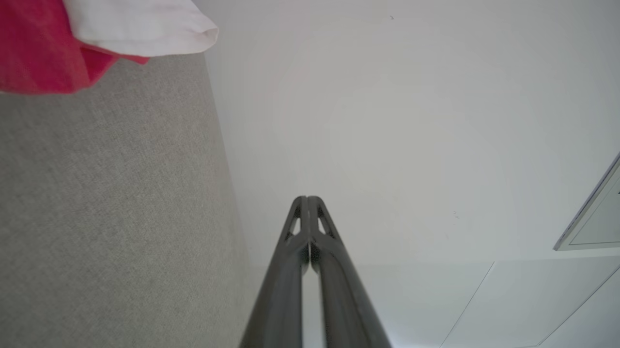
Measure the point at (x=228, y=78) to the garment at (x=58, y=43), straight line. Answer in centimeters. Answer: Somewhere around 43.5 cm.
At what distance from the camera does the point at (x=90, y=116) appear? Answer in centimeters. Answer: The camera is 15.7 cm from the point at (x=90, y=116).
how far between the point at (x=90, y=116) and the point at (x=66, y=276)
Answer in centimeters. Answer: roughly 10.3 cm
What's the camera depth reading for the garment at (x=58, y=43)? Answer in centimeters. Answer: It's 9.8 cm away.
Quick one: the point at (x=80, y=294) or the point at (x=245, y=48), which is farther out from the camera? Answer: the point at (x=245, y=48)
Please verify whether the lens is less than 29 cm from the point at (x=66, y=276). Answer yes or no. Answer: Yes
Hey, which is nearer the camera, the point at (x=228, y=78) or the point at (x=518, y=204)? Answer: It looks like the point at (x=228, y=78) is nearer.
